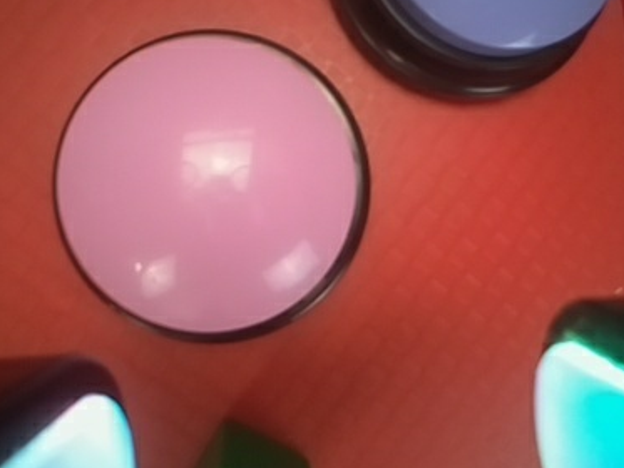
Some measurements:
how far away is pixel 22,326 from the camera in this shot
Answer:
It's roughly 157 mm from the lens.
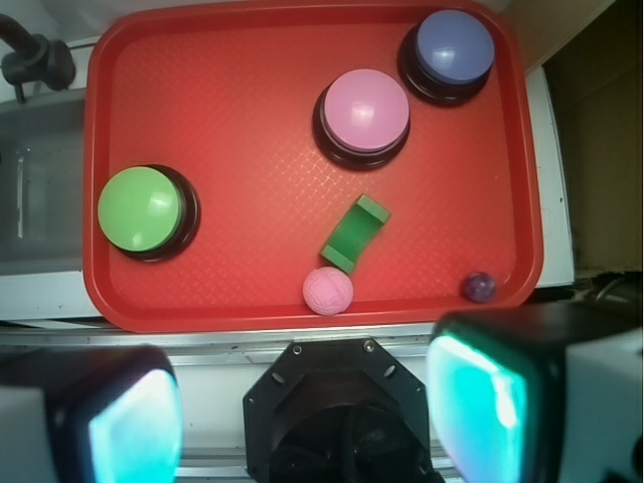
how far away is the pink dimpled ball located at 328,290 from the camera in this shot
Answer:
It's roughly 271 mm from the lens.
